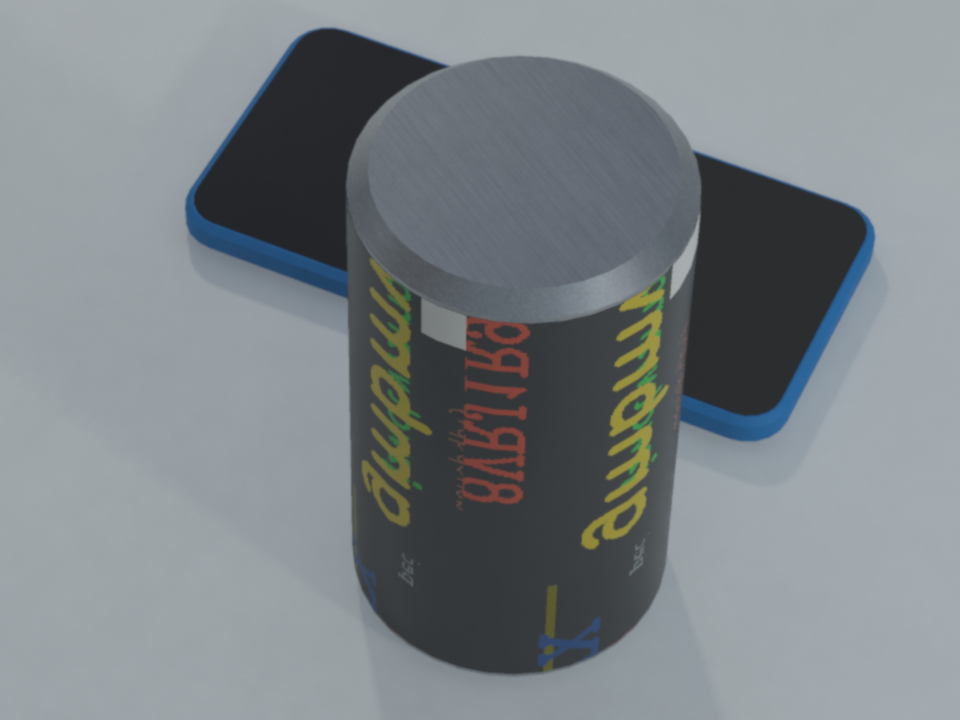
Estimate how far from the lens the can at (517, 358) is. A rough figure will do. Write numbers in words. Six hundred fifty-four millimetres
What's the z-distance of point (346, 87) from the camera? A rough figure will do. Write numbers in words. Eight hundred thirty-two millimetres
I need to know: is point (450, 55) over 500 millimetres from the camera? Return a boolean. True
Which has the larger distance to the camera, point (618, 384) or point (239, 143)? Point (239, 143)
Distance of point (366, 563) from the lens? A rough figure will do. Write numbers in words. Seven hundred thirty-five millimetres
